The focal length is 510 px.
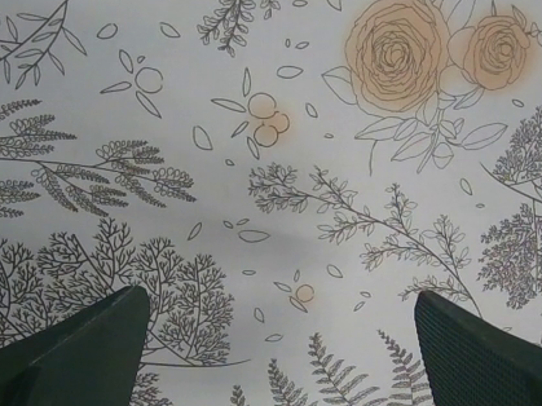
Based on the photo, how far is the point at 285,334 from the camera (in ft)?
0.642

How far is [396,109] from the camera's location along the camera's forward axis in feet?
0.603

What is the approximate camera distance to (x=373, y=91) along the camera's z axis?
0.590 ft

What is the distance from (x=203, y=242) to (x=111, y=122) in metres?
0.050

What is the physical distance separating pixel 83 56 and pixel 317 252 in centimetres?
10.3

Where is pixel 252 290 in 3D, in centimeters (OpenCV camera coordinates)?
(-0.7, 3.2, 18.7)

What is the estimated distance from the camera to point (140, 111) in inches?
6.36

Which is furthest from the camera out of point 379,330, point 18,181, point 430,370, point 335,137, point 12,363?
point 379,330

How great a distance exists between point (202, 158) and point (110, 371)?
0.077 m

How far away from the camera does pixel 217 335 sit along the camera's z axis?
188mm

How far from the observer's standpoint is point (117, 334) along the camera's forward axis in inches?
4.87

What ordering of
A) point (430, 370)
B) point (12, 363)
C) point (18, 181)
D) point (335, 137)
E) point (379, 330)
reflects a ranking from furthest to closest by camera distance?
point (379, 330)
point (335, 137)
point (18, 181)
point (430, 370)
point (12, 363)

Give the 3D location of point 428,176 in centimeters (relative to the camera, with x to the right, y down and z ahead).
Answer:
(6.0, -1.0, 19.4)

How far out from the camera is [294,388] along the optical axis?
0.203 metres

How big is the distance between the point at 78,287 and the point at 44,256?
15 mm

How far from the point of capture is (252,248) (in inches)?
7.20

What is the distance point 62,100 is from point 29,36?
1.9 centimetres

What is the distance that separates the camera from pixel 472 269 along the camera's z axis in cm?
21.1

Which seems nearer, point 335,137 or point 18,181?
point 18,181

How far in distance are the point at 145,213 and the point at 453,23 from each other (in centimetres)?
12.6

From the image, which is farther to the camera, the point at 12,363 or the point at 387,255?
the point at 387,255

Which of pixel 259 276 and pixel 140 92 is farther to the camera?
pixel 259 276

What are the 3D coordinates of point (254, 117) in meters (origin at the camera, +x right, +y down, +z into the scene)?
(-0.006, -0.028, 0.171)
